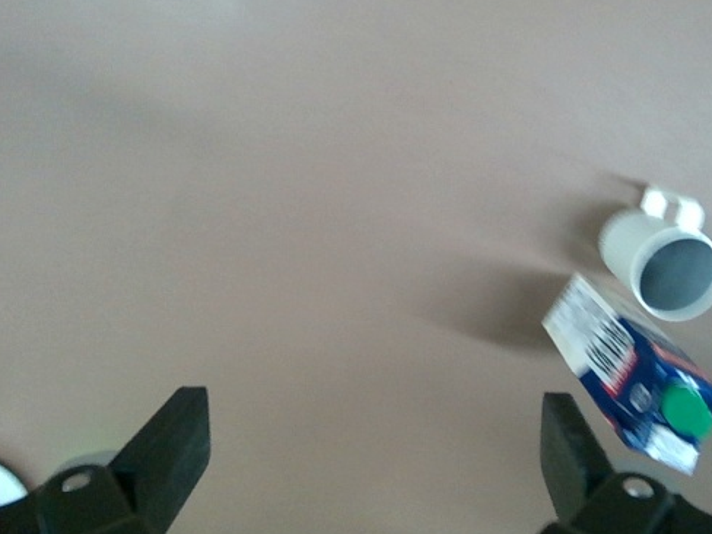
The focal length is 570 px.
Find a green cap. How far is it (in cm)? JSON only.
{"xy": [685, 407], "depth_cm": 40.8}
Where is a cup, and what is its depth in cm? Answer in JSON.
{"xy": [685, 269], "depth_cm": 57.5}
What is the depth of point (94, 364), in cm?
62.3
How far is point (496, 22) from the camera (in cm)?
55.0
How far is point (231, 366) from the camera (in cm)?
62.7
